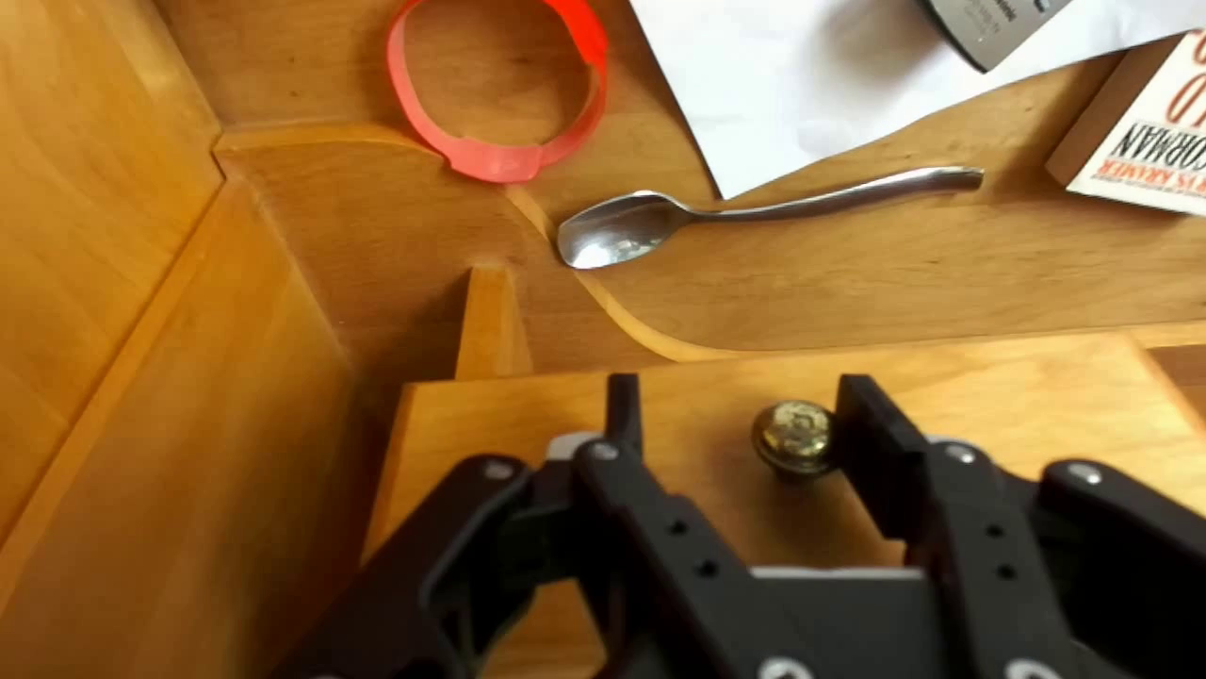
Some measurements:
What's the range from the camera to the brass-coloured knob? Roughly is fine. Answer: Approx. 16cm.
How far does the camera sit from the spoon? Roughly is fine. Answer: Approx. 34cm.
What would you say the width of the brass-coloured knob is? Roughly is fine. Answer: Approx. 2cm.
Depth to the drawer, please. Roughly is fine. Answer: Approx. 18cm.
